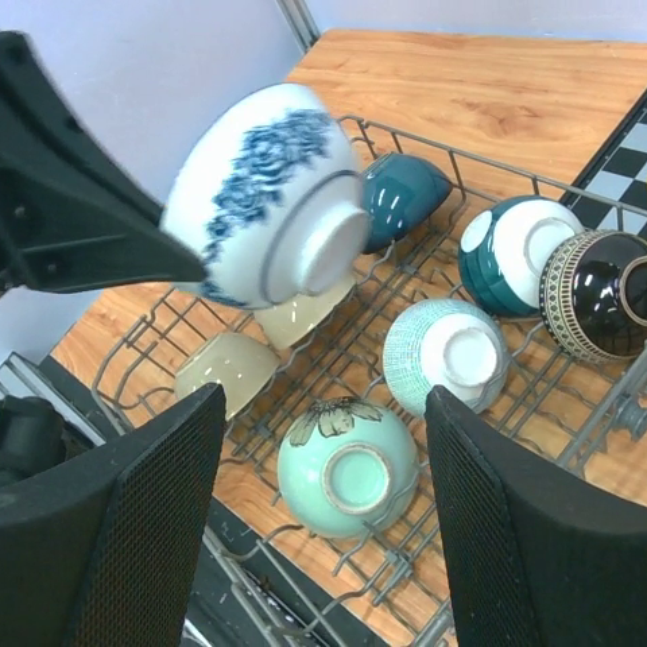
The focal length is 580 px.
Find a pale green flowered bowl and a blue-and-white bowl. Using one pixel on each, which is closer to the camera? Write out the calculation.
Pale green flowered bowl: pixel (349, 457), depth ≈ 44.0 cm
Blue-and-white bowl: pixel (266, 212), depth ≈ 24.4 cm
Depths: 24.4 < 44.0
Answer: blue-and-white bowl
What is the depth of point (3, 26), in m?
0.713
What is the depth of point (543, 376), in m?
0.516
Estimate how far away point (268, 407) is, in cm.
61.7
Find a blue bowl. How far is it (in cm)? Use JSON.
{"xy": [405, 182], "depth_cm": 58.2}
